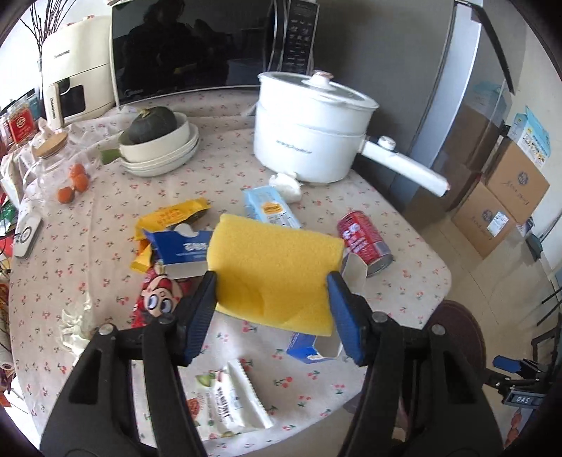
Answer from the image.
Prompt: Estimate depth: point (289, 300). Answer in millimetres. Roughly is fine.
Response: Around 111 mm

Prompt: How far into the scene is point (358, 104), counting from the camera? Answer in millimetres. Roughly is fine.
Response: Around 282 mm

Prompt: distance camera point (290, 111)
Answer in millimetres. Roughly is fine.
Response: Around 309 mm

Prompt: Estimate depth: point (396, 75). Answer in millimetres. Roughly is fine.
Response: Around 373 mm

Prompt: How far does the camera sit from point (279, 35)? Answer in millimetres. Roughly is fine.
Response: Around 344 mm

